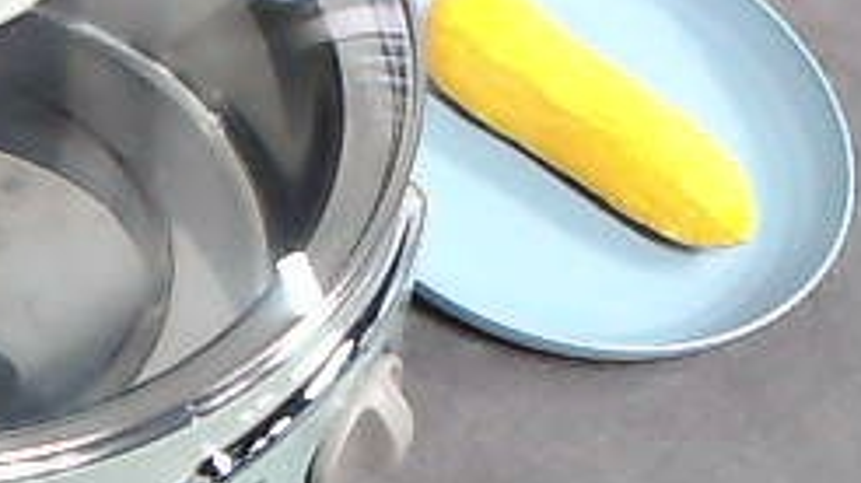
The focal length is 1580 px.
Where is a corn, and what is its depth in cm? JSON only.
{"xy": [512, 68], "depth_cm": 53.5}
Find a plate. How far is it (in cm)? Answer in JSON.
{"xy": [530, 260], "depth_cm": 52.9}
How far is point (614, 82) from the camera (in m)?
0.541
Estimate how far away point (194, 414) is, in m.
0.329
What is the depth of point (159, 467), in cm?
33.2
